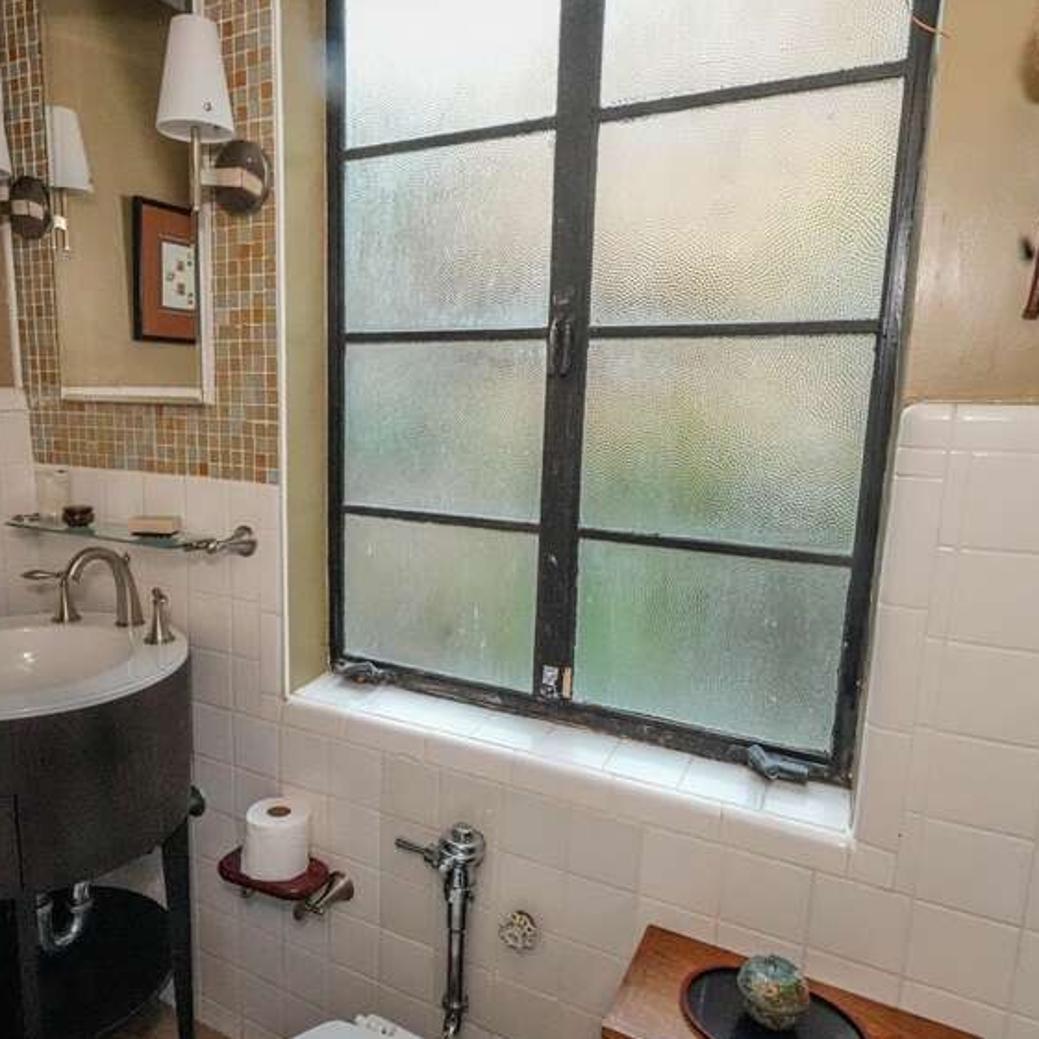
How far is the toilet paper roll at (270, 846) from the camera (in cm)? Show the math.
Opposite edges: (275, 796), (275, 884)
Physical size ~ 15.3 cm
Size in pixels = 884 - 796 = 88 px
Focal length ~ 800 px
Depth = focal length * physical size / size in pixels = 800 * 15.3 / 88 = 139.1 cm
